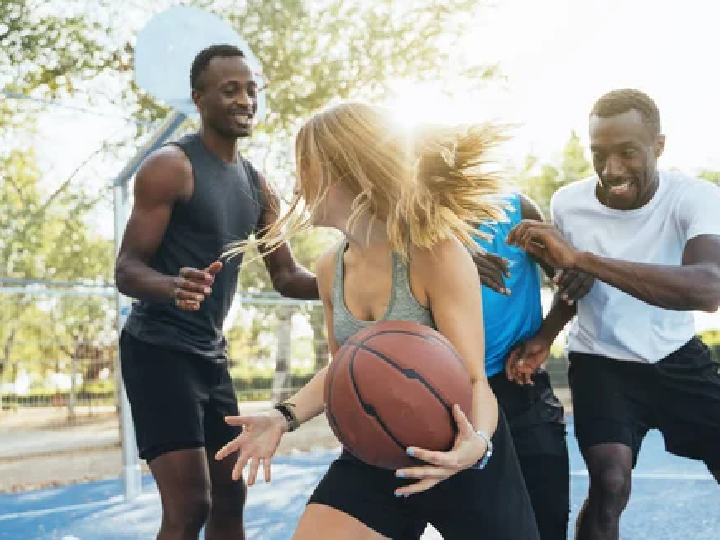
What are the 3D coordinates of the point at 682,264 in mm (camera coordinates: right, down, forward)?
(1109, -20, 2970)

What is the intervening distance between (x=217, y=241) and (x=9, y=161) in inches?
372

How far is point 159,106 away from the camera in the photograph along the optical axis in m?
15.5

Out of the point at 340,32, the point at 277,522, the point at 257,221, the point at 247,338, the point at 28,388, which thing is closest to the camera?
the point at 257,221

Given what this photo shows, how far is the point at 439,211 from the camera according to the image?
7.26 ft

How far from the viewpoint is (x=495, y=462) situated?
2.14m

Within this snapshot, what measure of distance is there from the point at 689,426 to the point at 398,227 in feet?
5.22

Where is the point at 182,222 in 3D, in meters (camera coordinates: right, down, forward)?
(-0.68, -0.18, 3.32)

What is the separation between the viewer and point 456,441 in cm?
193

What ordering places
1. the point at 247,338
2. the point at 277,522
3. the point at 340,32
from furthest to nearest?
1. the point at 340,32
2. the point at 247,338
3. the point at 277,522

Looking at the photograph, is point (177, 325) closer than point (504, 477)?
No

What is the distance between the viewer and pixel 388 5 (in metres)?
16.1

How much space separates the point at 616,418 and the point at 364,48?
1367 centimetres

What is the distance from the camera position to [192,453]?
3098mm

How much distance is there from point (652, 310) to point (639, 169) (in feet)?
1.82

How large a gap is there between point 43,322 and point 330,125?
7483mm

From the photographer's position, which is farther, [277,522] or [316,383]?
[277,522]

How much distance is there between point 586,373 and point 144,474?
321 inches

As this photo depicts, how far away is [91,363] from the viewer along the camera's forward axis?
9.56 meters

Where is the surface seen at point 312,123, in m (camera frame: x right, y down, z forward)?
(-0.13, -0.38, 2.26)

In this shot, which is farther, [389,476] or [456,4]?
[456,4]

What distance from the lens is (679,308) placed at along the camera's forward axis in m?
2.81

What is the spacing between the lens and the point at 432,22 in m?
16.4
